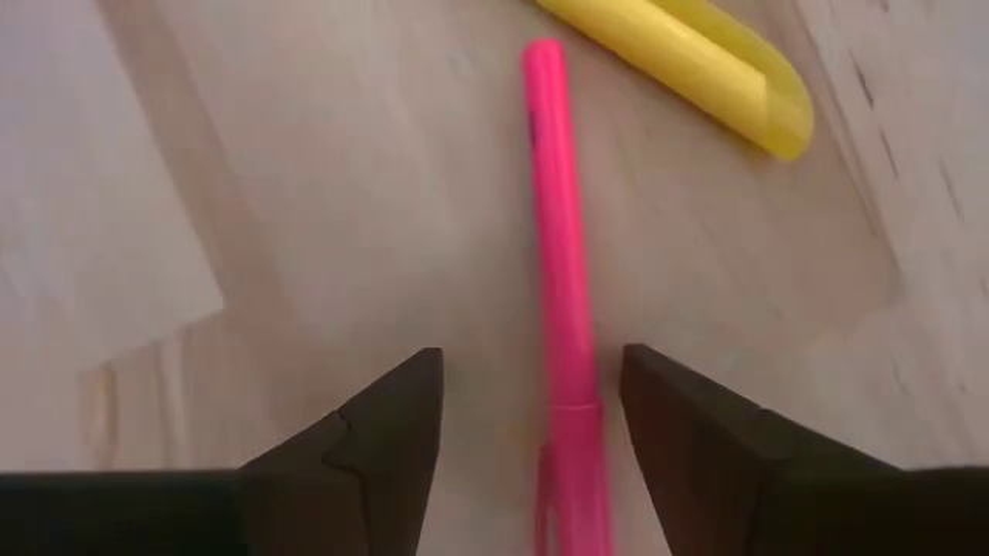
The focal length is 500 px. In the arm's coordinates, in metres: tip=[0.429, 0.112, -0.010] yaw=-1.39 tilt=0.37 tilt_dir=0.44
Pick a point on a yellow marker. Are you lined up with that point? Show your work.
Yellow marker: pixel (674, 37)
Going straight down, the gripper lands at: (538, 366)
Offset right in the picture: about 0.026 m
Offset up in the picture: about 0.066 m
Picture right, in the arm's axes = (cos(yaw), sin(yaw)) = (cos(-1.39), sin(-1.39)) = (0.180, -0.984)
Picture up, in the arm's axes = (-sin(yaw), cos(yaw)) = (0.984, 0.180)
Move = offset right * picture right + offset up * picture up = 0.026 * (0.180, -0.984) + 0.066 * (0.984, 0.180) = (0.070, -0.014) m
Target = tip + move = (0.429, 0.112) + (0.070, -0.014) = (0.499, 0.098) m
Distance to move = sqrt(0.070^2 + (-0.014)^2) = 0.071 m
Lined up (within 0.02 m)? 0.071 >= 0.02, so no
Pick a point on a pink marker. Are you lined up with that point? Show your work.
Pink marker: pixel (572, 488)
Going straight down, the gripper lands at: (538, 366)
Offset right in the picture: about 0.007 m
Offset up in the picture: about -0.023 m
Picture right, in the arm's axes = (cos(yaw), sin(yaw)) = (cos(-1.39), sin(-1.39)) = (0.180, -0.984)
Picture up, in the arm's axes = (-sin(yaw), cos(yaw)) = (0.984, 0.180)
Move = offset right * picture right + offset up * picture up = 0.007 * (0.180, -0.984) + (-0.023) * (0.984, 0.180) = (-0.021, -0.011) m
Target = tip + move = (0.429, 0.112) + (-0.021, -0.011) = (0.408, 0.101) m
Distance to move = sqrt((-0.021)^2 + (-0.011)^2) = 0.024 m
Lined up (within 0.02 m)? 0.024 >= 0.02, so no
